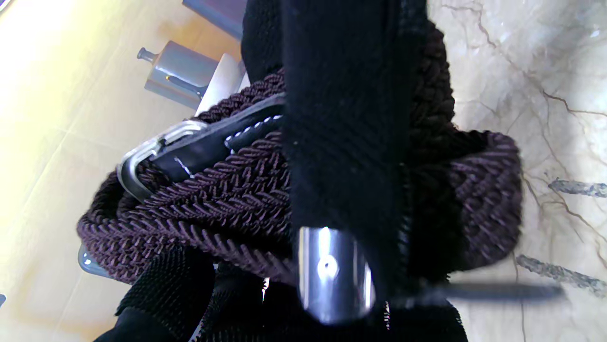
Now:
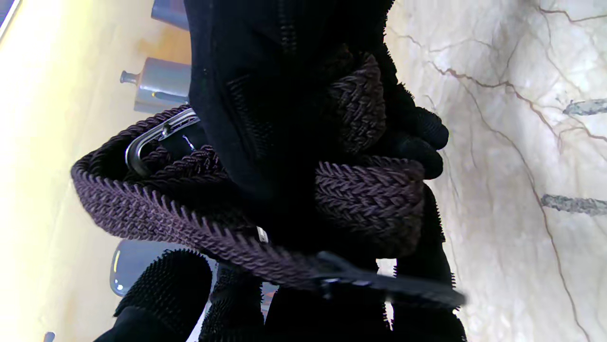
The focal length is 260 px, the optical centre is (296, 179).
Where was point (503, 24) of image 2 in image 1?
[509, 96]
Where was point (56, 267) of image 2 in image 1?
[24, 227]
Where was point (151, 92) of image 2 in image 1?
[166, 75]
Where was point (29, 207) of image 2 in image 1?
[11, 160]
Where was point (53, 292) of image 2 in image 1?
[15, 253]
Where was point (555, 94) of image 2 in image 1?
[544, 169]
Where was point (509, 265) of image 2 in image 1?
[477, 313]
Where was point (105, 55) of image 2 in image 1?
[128, 28]
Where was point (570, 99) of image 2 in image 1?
[556, 176]
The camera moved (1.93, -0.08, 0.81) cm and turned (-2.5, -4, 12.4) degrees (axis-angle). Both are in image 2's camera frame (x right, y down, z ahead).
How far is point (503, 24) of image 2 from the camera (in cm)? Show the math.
Match in image 1: (509, 96)
Lens distortion: small
With the camera's turn undone = (509, 96) rotated by (2.5, 4, -12.4) degrees = (519, 28)
Parallax in x = 519 - 503 = 16 px
Pixels from centre = 519 - 296 = 223 px
Depth = (focal length * move right - pixels from centre * move ahead) / parallax = (260 * 1.93 - 223 * 0.81) / 16 = (501.8 - 180.63) / 16 = 321.17 / 16 = 20.1 cm
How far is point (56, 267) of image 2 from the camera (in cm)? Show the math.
Match in image 1: (24, 227)
Lens distortion: small
With the camera's turn undone = (24, 227) rotated by (2.5, 4, -12.4) degrees = (76, 264)
Parallax in x = 76 - 56 = 20 px
Pixels from centre = 76 - 296 = -220 px
Depth = (focal length * move right - pixels from centre * move ahead) / parallax = (260 * 1.93 - (-220) * 0.81) / 20 = (501.8 - (-178.2)) / 20 = 680 / 20 = 34.0 cm
